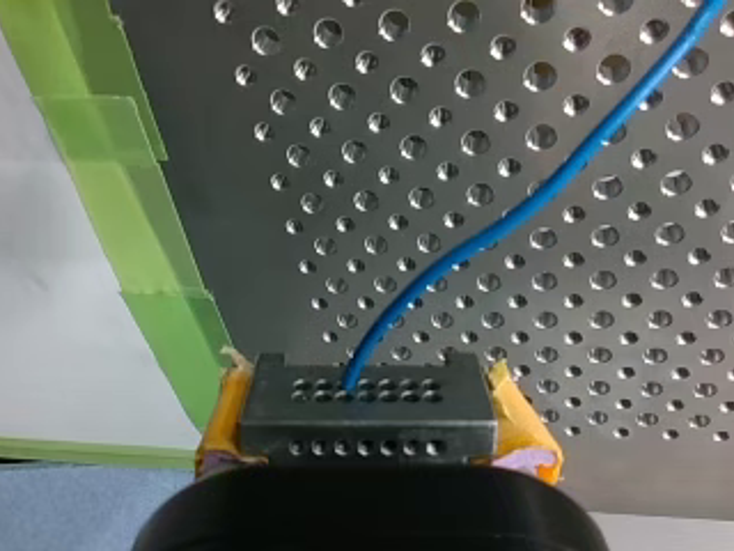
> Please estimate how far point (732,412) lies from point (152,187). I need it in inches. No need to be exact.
10 in
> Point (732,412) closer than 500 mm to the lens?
yes
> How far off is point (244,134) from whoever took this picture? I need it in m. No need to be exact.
0.24 m
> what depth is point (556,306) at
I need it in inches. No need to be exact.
10 in
